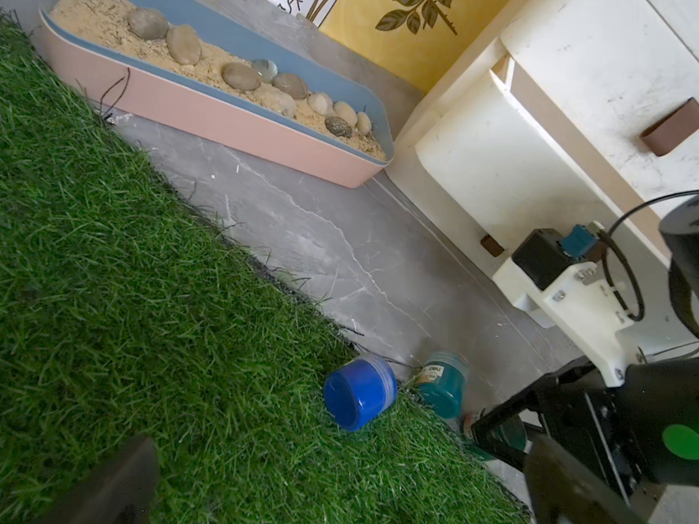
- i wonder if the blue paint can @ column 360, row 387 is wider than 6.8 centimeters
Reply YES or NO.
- NO
